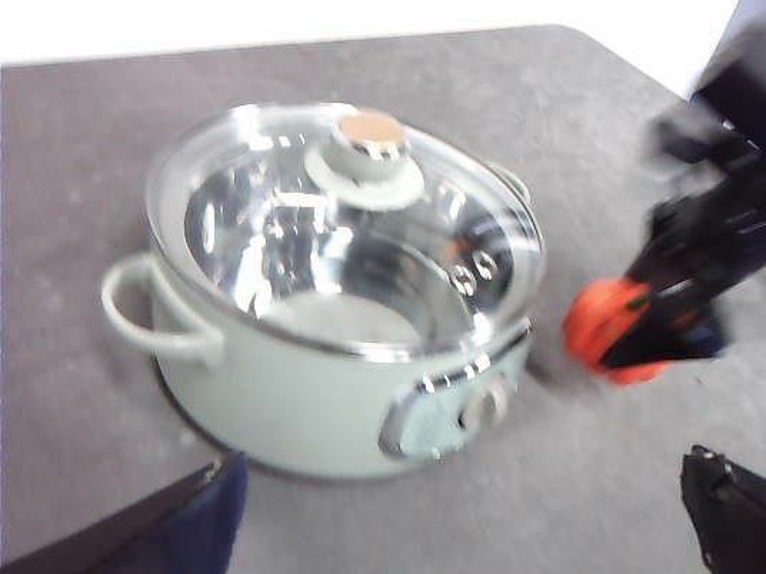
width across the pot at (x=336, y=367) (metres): 0.235
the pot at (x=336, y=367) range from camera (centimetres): 33.4
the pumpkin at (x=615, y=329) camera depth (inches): 18.2
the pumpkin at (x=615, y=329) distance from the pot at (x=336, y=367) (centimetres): 21.6
